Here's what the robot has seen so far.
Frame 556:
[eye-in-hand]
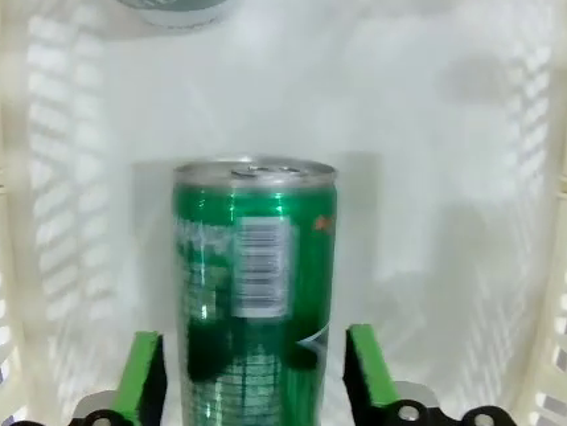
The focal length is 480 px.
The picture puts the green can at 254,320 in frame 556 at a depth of 5.0 in.
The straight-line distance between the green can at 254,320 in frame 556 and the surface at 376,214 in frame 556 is 3.1 in.
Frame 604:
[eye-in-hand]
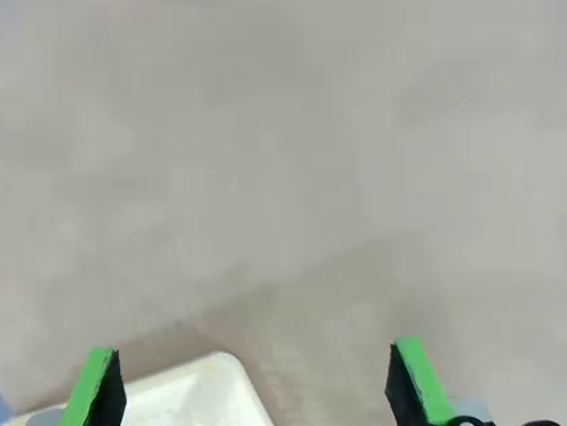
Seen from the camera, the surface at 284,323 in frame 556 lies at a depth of 5.0 in.
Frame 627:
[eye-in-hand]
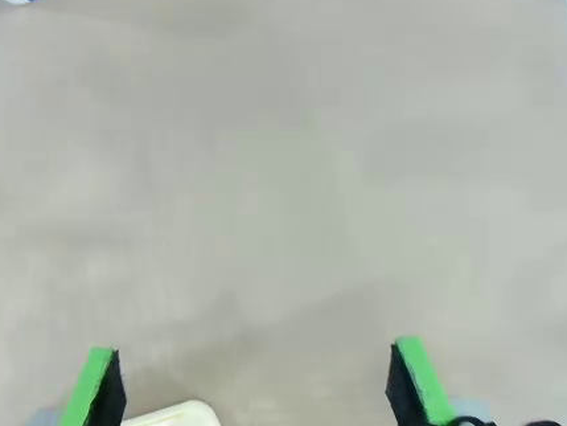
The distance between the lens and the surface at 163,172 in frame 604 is 12.6 in.
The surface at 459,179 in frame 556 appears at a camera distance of 7.3 in.
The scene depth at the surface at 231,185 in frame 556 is 4.8 in.
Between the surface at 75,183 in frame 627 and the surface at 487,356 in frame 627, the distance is 12.2 in.
